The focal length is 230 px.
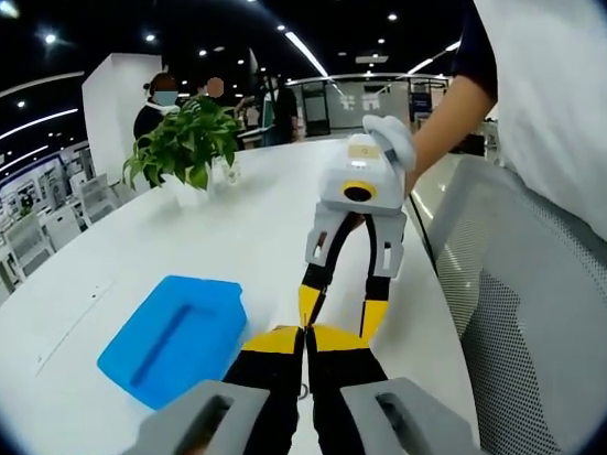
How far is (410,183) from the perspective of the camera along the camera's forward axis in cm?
24.7

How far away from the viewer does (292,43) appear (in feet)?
11.47

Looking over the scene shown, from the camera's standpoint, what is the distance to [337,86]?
4.74 meters

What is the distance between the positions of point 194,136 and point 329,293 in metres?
0.53

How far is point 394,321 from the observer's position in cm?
23.2

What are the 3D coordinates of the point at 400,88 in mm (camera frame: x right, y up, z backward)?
(2372, 3365, -4571)

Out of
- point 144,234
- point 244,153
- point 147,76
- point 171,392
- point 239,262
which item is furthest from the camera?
point 147,76

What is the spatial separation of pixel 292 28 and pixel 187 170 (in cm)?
411.7

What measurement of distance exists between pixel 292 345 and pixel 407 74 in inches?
248.15

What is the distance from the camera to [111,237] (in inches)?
22.17

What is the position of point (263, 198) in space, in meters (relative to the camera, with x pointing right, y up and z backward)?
(-0.113, 0.082, -0.654)

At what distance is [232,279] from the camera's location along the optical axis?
34.2 cm

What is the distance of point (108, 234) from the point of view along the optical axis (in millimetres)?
594

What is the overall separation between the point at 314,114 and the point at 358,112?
1061 mm

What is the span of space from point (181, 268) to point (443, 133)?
470 millimetres

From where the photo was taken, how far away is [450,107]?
0.24 meters

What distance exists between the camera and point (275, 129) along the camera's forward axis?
1942mm

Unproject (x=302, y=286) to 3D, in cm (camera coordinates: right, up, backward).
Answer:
(-0.1, -5.7, -22.0)

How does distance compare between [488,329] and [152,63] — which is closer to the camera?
[488,329]

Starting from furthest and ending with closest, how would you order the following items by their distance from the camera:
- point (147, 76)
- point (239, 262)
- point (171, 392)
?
1. point (147, 76)
2. point (239, 262)
3. point (171, 392)

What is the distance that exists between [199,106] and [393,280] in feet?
2.28

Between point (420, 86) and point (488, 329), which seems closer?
point (488, 329)

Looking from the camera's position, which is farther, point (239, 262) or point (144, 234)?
point (144, 234)
